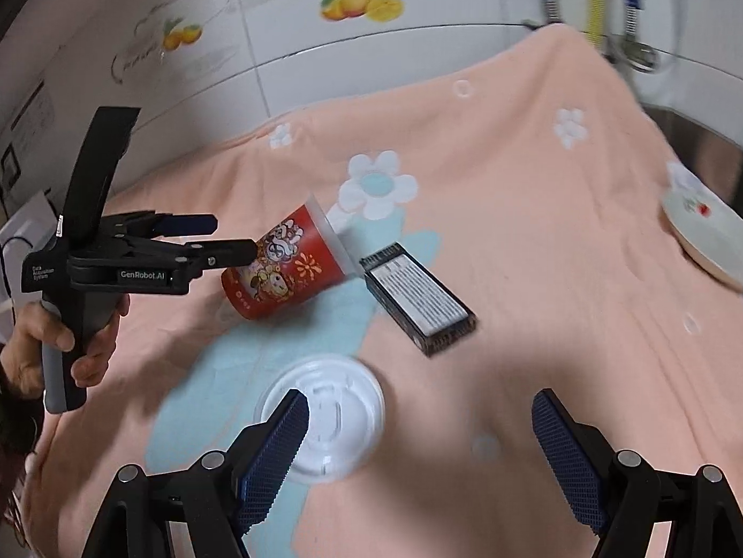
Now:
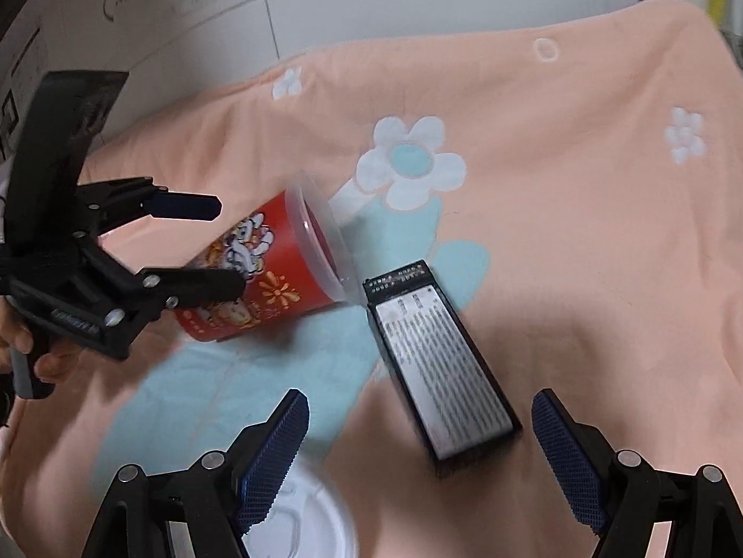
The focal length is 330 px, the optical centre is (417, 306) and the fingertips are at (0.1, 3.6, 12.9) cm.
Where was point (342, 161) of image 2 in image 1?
[328, 190]
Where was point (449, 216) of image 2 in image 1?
[410, 218]
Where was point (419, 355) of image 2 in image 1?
[403, 289]
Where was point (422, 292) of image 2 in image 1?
[399, 259]
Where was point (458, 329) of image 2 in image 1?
[425, 273]
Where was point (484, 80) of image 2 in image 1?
[422, 117]
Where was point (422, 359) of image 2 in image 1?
[405, 291]
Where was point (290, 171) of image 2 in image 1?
[289, 202]
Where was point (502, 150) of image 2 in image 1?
[441, 166]
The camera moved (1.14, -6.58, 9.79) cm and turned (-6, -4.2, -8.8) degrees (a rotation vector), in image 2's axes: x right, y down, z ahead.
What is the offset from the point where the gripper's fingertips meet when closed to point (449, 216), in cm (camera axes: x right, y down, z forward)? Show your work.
Match in image 1: (410, 218)
Lens distortion: small
With the camera's turn undone = (410, 218) rotated by (6, 4.2, 8.8) degrees = (451, 181)
Disparity in y = 181 - 216 = -35 px
Pixels from centre = 181 - 306 = -125 px
Depth = (focal length × move down - pixels from centre × move ahead) / disparity = (330 × (-6.58) - (-125) × 9.79) / (-35) = (-2171.4 - (-1223.75)) / (-35) = -947.65 / (-35) = 27.1 cm
Right of the camera ≈ 2.7 cm
Down from the camera ≈ -7.6 cm
From the fingertips = (right, down, depth) - fingertips = (2.7, -7.6, 27.1) - (0.1, 3.6, 12.9) = (2.6, -11.2, 14.2) cm
Between the fingers? no
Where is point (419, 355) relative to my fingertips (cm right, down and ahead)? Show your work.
Match in image 1: (403, 289)
Lens distortion: small
With the camera's turn undone = (403, 289) rotated by (6, 4.2, 8.8) degrees = (433, 254)
Disparity in y = 254 - 355 = -101 px
Pixels from centre = 254 - 306 = -52 px
Depth = (focal length × move down - pixels from centre × move ahead) / disparity = (330 × (-6.58) - (-52) × 9.79) / (-101) = (-2171.4 - (-509.08)) / (-101) = -1662.32 / (-101) = 16.5 cm
Right of the camera = (x - centre x) × depth / focal length = (419 - 417) × 16.5 / 330 = 0.1 cm
Down from the camera = (y - centre y) × depth / focal length = (355 - 306) × 16.5 / 330 = 2.5 cm
From the fingertips = (right, down, depth) - fingertips = (0.1, 2.5, 16.5) - (0.1, 3.6, 12.9) = (0.0, -1.1, 3.6) cm
Between the fingers? no
